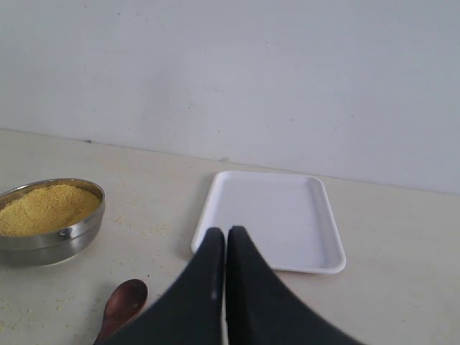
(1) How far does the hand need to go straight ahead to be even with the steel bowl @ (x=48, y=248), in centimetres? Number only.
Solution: 23.8
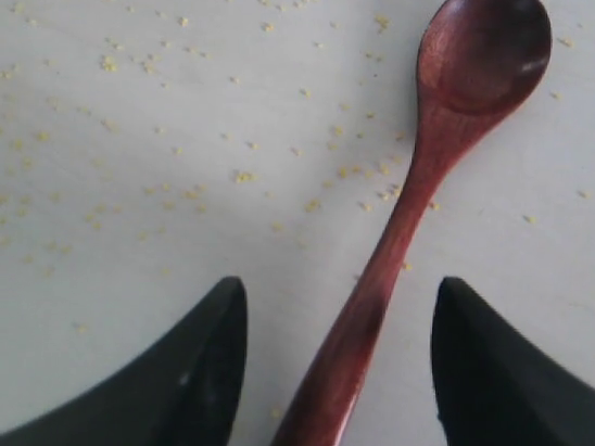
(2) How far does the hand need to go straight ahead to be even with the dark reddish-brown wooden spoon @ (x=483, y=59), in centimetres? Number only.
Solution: 7.5
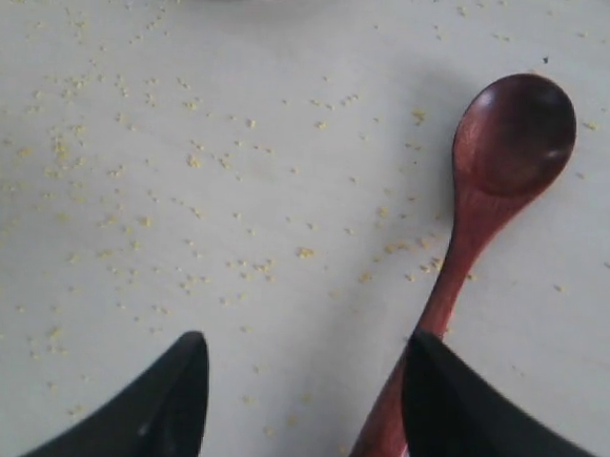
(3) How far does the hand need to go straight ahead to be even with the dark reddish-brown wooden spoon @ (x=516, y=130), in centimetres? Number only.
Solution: 9.2
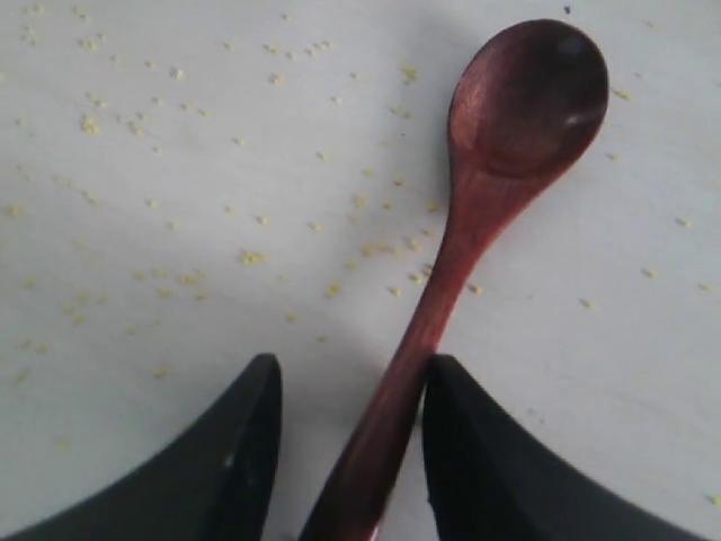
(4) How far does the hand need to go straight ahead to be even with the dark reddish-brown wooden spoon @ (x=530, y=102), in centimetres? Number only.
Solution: 5.9
